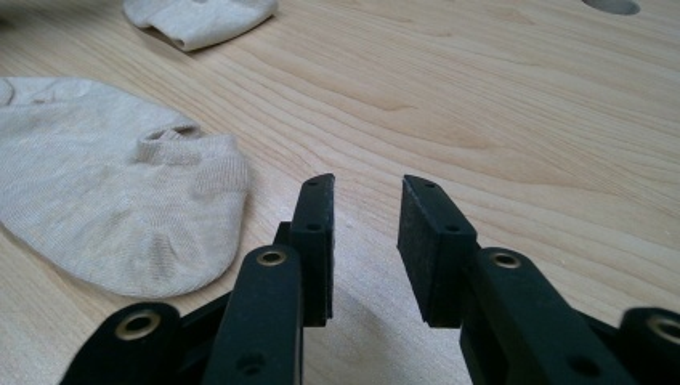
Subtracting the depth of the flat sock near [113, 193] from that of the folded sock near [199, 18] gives 7 cm.
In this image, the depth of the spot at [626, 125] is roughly 20 cm.
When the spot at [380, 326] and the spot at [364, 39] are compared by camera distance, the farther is the spot at [364, 39].
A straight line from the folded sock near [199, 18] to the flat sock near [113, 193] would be 13 cm long.
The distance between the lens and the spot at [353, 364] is 11 cm.
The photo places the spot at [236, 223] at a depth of 14 cm.
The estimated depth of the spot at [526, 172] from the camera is 17 cm.
